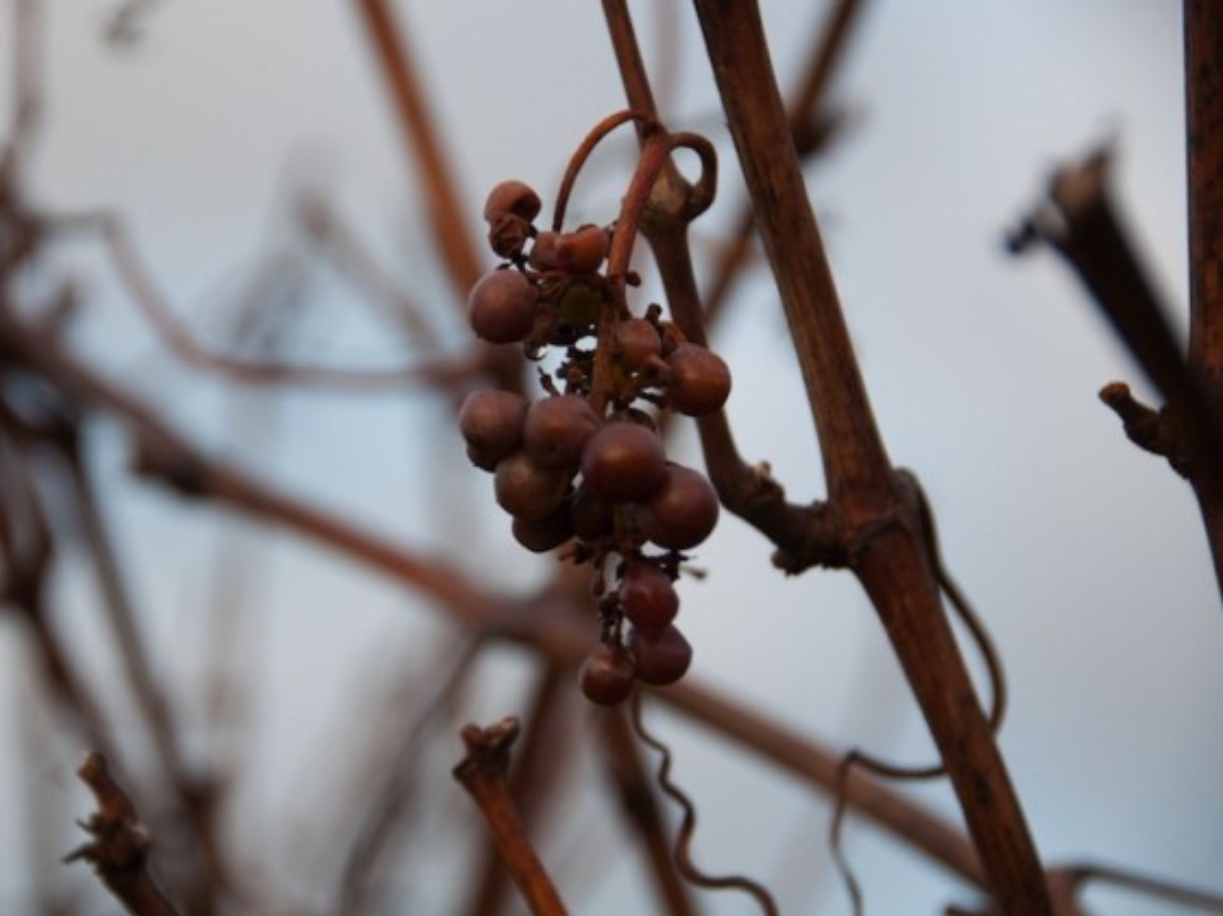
The dried grape cluster at (594, 435) has a width of 1.5 inches.
The longest side of the dried grape cluster at (594, 435) is approximately 3.0 inches.
The width across the wrinkled brown grape at (624, 463) works out to 0.5 inches.
From the lens, the dried grape cluster at (594, 435) is about 14.0 inches away.
